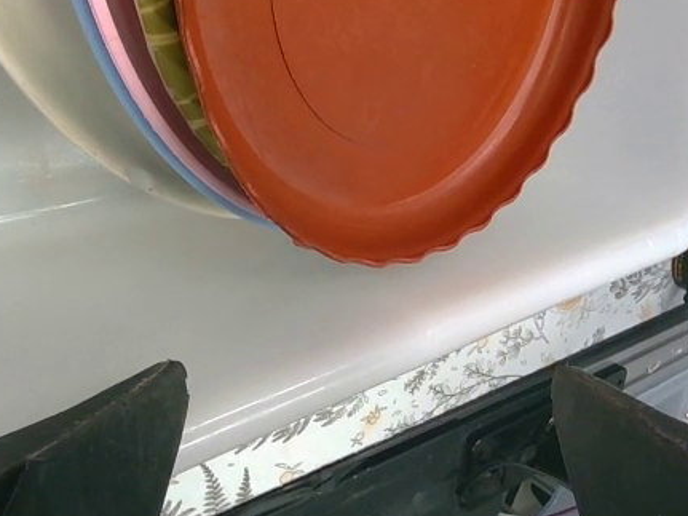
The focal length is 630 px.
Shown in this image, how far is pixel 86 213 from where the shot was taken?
0.242m

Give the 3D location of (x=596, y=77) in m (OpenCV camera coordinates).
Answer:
(0.125, -0.089, 0.309)

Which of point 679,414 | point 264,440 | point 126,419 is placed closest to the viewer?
point 126,419

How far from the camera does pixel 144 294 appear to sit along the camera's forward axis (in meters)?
0.203

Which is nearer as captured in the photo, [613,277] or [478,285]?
[478,285]

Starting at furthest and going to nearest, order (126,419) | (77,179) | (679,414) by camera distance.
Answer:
(679,414), (77,179), (126,419)

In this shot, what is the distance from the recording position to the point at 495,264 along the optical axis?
0.734 feet

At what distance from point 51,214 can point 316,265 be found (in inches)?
3.99

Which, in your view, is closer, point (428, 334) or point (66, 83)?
point (66, 83)

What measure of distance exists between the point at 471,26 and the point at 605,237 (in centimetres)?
10.2

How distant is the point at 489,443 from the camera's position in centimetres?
45.7

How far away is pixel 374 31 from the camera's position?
0.188 metres

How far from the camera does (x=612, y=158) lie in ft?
0.995

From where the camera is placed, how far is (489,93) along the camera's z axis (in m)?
0.227

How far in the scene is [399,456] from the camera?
1.338 ft

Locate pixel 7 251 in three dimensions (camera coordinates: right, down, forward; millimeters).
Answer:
(-117, -2, 223)

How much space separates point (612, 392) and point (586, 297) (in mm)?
391

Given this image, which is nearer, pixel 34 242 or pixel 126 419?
pixel 126 419

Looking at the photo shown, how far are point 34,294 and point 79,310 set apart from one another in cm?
1.9

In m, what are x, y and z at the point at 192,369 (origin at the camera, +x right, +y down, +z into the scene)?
(-0.040, 0.030, 0.167)

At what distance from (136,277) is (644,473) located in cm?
16.8

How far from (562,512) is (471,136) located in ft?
1.555

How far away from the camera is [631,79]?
0.296 m
